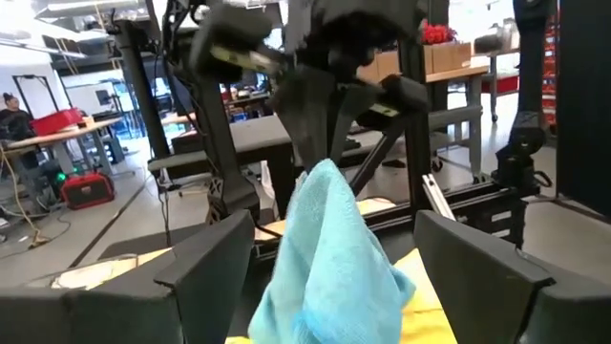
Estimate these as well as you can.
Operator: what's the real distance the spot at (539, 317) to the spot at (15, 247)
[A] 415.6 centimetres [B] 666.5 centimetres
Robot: [A]
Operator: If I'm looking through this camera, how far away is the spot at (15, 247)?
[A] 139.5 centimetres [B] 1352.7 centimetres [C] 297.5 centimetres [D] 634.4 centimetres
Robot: [C]
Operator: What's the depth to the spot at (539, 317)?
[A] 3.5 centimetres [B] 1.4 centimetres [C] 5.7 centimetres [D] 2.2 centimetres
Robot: [C]
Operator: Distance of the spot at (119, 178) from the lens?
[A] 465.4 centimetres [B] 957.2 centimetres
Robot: [A]
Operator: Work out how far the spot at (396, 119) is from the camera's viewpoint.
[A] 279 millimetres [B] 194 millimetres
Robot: [A]
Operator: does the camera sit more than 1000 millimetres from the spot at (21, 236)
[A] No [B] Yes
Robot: [B]
